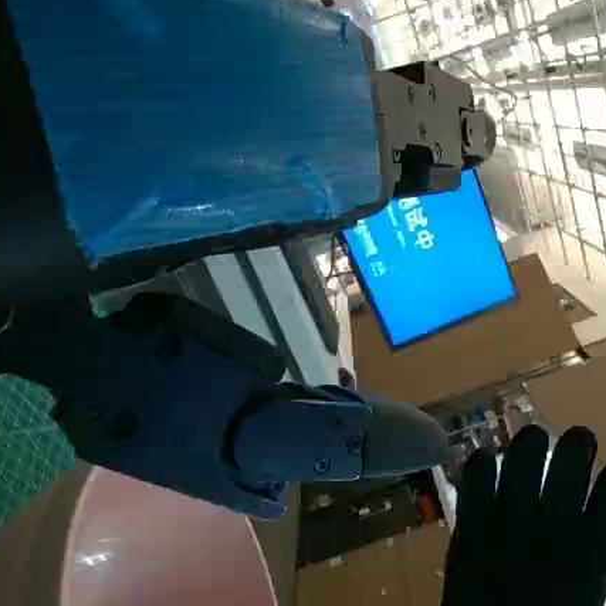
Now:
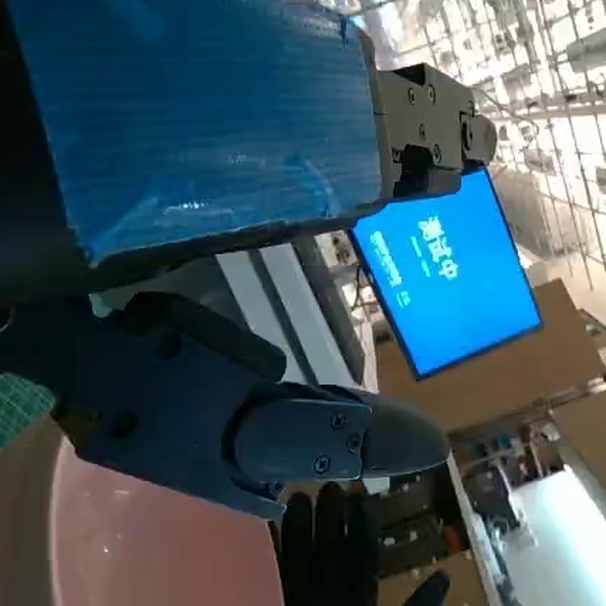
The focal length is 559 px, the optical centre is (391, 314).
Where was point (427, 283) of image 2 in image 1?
[403, 253]
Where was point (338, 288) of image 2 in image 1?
[312, 259]
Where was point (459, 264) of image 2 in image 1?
[435, 235]
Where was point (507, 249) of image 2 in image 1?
[485, 223]
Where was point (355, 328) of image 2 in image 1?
[330, 301]
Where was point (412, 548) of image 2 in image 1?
[386, 517]
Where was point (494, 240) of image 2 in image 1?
[472, 214]
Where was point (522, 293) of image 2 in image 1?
[499, 267]
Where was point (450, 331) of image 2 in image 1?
[426, 303]
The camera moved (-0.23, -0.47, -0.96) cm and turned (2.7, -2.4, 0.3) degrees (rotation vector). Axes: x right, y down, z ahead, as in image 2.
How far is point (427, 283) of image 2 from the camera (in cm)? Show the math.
In image 1: (403, 253)
Lens distortion: small
Without the rotation = (403, 253) rotated by (-2.7, 2.4, -0.3) degrees = (426, 279)
Parallax in y = 279 - 283 = -4 px, too small to triangulate
Depth ≈ 127.8 cm
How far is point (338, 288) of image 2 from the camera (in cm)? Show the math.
In image 1: (312, 259)
Lens distortion: small
Without the rotation = (312, 259) rotated by (-2.7, 2.4, -0.3) degrees = (336, 286)
Parallax in x = 336 - 338 = -2 px, too small to triangulate
Depth ≈ 122.9 cm
